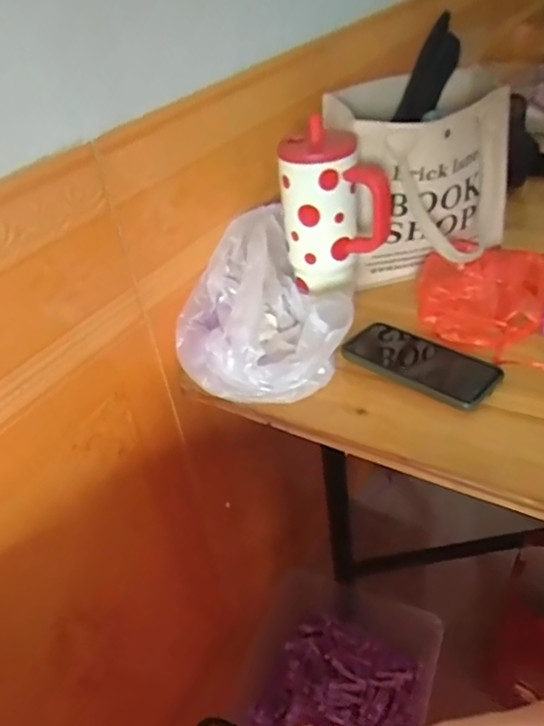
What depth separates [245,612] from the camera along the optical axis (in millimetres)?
1077

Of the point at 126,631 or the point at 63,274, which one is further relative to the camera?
the point at 126,631

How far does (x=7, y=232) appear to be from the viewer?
0.473 m

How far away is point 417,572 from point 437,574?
37mm

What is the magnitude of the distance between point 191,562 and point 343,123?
1.955ft

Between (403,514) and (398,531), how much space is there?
49mm

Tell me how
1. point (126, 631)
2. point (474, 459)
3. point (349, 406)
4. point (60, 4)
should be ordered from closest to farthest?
point (474, 459) → point (349, 406) → point (126, 631) → point (60, 4)

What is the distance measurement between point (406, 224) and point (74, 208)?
0.395m

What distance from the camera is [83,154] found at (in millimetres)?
516

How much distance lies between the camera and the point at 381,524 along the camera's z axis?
1.297 meters

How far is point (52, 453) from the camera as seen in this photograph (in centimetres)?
56.9

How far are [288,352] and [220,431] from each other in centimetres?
22.4

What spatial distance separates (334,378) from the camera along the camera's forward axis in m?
0.645

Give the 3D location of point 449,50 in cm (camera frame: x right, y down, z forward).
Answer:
(23.1, -40.7, 75.4)

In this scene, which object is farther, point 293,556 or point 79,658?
point 293,556

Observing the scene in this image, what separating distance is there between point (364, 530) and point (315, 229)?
0.881 metres

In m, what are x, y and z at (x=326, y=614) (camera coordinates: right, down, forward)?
(0.108, 0.500, 1.151)

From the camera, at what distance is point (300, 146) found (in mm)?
617

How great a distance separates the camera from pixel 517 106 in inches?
43.33

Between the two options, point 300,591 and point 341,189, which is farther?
point 300,591

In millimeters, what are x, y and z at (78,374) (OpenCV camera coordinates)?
(-197, 12, 591)

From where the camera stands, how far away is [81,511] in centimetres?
62.4

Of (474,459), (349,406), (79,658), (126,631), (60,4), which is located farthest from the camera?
(60,4)
